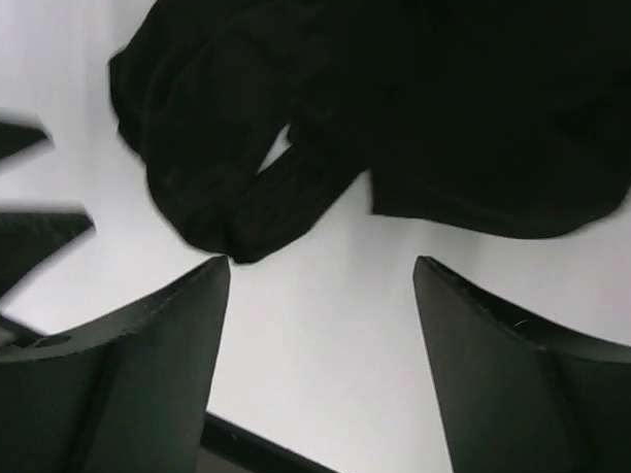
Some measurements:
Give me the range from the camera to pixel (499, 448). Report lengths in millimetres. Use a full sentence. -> Pixel (499, 448) has a depth from the camera of 85 mm.
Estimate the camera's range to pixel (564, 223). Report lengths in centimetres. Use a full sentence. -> The range from the camera to pixel (564, 223) is 19.2 cm.
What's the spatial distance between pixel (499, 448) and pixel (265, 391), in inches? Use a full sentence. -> Measured in 3D, the distance from pixel (499, 448) to pixel (265, 391) is 8.6 in.
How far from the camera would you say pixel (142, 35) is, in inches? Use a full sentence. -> The distance between the lens and pixel (142, 35) is 10.4 in.
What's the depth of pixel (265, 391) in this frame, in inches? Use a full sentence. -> The depth of pixel (265, 391) is 11.0 in.
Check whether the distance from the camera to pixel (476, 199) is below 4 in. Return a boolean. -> False
